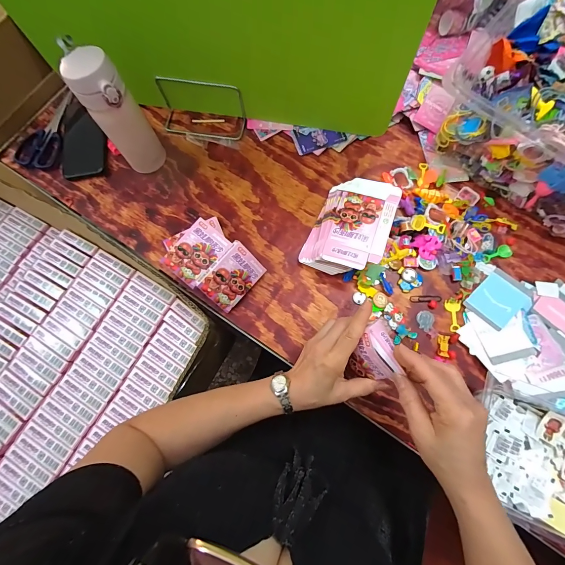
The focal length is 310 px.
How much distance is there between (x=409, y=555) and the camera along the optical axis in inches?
17.48

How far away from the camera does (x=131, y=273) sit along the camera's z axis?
581mm

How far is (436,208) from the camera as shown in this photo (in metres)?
0.523

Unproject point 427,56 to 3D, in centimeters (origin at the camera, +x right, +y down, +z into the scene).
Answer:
(26.6, -41.6, 57.6)

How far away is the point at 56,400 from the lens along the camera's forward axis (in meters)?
0.527

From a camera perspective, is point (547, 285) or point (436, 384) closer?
point (436, 384)

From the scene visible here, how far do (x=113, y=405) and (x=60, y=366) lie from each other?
0.120 m

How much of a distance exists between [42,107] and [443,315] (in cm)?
81.9

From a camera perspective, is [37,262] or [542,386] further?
[37,262]

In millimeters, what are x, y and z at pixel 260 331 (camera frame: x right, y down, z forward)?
(-35, 76, 493)

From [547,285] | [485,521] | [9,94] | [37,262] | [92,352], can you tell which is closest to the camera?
[485,521]

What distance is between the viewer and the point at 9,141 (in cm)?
59.4

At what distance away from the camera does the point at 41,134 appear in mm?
592

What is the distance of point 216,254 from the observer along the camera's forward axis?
483 millimetres

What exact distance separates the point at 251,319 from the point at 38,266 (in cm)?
44.0

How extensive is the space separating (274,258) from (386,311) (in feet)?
0.645

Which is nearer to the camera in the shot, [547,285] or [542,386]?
[542,386]

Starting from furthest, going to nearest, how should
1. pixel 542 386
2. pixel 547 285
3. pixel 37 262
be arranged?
pixel 37 262, pixel 547 285, pixel 542 386

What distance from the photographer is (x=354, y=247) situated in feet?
1.517

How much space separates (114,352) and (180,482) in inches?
11.31

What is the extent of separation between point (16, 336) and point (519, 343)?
2.689 ft

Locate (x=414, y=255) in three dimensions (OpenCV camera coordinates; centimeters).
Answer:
(21.1, -4.4, 50.1)

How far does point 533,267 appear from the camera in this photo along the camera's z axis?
0.501 metres
